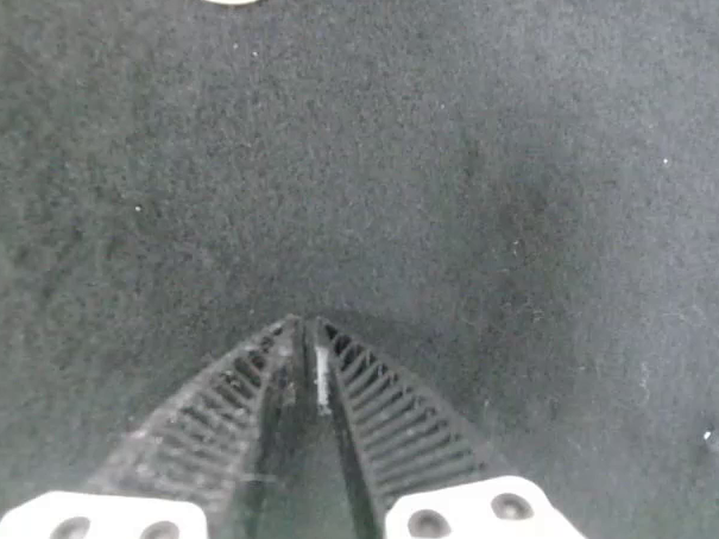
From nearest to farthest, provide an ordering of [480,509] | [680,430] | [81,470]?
[480,509]
[81,470]
[680,430]

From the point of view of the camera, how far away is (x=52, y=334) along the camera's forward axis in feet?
0.377

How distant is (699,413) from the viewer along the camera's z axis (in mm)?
159

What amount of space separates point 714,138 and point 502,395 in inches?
4.17

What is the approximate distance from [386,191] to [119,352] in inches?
2.86

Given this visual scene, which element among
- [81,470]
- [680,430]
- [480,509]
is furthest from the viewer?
[680,430]

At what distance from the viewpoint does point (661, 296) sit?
0.515ft

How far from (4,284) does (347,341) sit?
2.84 inches

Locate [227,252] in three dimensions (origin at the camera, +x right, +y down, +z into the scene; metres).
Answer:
(-0.030, -0.004, 0.124)

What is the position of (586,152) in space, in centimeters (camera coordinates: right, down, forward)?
(6.5, -3.4, 15.2)

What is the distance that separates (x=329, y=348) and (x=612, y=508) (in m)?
0.097

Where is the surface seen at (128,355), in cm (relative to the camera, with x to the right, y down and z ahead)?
(-5.0, 1.9, 11.8)

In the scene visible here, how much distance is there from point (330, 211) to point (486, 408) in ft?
0.217

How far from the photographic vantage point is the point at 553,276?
0.148 metres

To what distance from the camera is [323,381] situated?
0.377 ft

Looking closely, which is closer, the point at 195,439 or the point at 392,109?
the point at 195,439

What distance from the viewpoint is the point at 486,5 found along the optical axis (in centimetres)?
14.6

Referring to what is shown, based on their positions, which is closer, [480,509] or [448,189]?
[480,509]

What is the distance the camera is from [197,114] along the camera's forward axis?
0.126 meters

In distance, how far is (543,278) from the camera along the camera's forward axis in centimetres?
14.7

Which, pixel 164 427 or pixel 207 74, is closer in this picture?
pixel 164 427

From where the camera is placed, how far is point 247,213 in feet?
0.413

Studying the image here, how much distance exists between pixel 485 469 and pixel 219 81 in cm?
10.2
